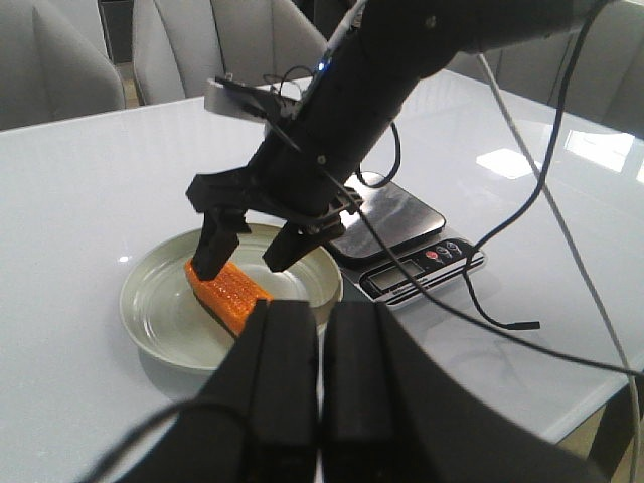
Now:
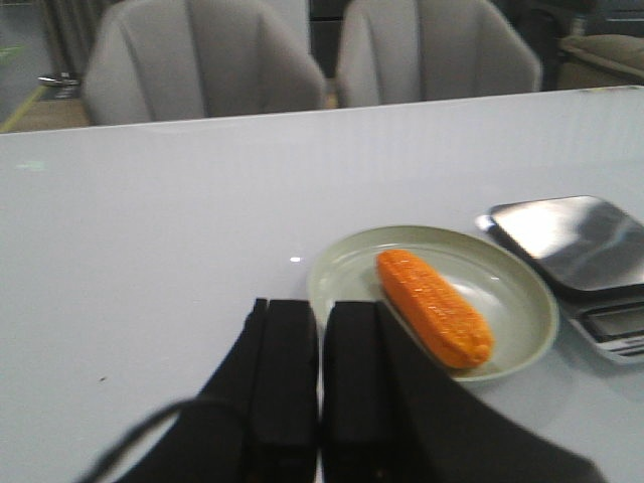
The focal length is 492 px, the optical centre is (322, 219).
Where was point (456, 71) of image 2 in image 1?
[256, 55]
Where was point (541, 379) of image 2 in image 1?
hidden
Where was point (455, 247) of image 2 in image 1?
[259, 237]
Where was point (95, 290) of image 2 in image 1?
out of view
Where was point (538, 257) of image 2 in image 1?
hidden
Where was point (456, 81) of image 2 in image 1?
[257, 64]
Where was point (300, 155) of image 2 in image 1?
[101, 164]
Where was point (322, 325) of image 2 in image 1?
[137, 341]
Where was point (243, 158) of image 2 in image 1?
[34, 177]
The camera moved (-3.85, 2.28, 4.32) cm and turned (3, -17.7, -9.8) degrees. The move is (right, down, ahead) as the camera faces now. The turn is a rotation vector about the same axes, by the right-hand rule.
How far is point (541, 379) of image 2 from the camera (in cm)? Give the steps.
In image 1: hidden, so can't triangulate
Depth by eye ≈ 36.6 cm
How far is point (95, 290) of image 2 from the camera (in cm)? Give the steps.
In image 1: out of view, so can't triangulate
Depth by eye ≈ 46.1 cm
